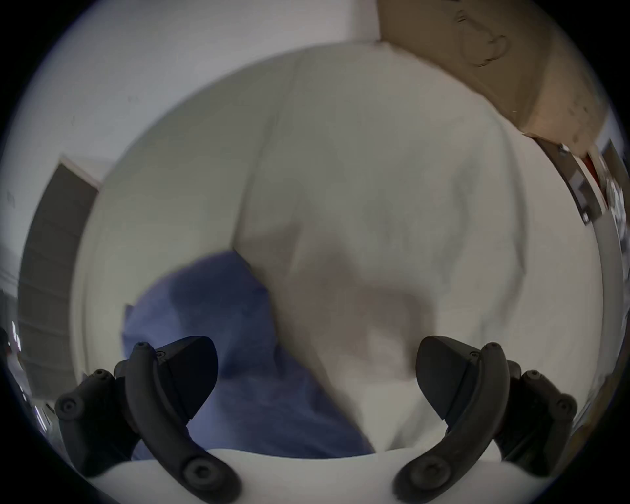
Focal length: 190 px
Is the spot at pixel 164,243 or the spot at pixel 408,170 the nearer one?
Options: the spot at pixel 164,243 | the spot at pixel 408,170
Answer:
the spot at pixel 408,170
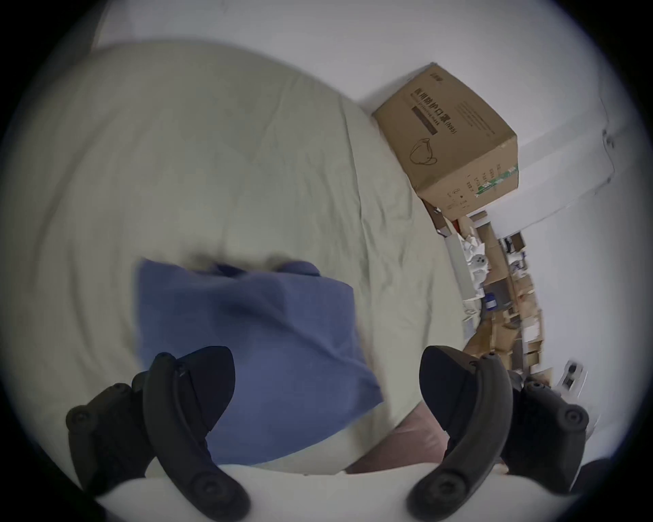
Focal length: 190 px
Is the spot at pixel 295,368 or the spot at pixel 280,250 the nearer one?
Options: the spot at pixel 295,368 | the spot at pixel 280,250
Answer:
the spot at pixel 295,368
